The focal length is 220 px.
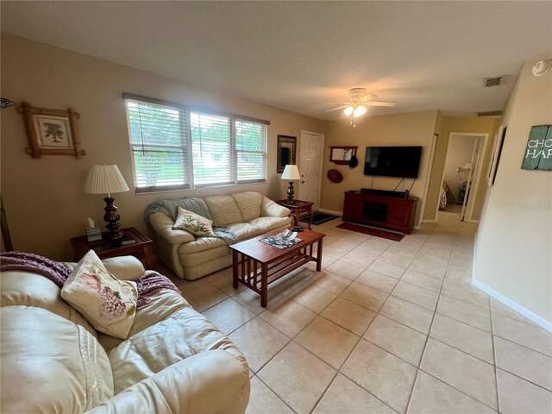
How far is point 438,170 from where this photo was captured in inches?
190

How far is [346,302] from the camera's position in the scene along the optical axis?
2240 mm

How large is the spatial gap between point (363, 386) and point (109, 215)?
263cm

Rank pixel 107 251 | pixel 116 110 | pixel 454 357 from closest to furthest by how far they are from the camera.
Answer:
pixel 454 357
pixel 107 251
pixel 116 110

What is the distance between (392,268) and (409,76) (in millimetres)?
2372

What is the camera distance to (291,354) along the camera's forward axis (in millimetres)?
1644

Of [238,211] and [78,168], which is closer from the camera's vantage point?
[78,168]

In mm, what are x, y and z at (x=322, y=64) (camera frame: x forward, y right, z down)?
(2303, 483, -1494)

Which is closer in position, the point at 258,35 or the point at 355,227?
the point at 258,35

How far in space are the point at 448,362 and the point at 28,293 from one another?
8.37 feet

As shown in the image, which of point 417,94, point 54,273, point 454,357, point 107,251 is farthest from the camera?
point 417,94

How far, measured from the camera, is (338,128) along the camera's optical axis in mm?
5391

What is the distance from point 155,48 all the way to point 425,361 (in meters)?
3.48

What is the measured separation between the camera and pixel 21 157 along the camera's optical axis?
2025mm

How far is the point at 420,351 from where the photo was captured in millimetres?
1685

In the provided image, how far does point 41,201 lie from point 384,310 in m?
3.52

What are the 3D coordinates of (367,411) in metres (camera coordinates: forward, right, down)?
(1.28, 0.53, 1.19)

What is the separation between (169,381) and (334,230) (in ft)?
13.0

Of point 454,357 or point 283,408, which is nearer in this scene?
point 283,408

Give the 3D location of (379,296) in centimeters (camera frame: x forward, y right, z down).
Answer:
(235, 111, 95)

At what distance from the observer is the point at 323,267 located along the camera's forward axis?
9.64ft

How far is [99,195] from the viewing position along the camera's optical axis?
248 cm

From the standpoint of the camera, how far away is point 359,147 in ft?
16.8
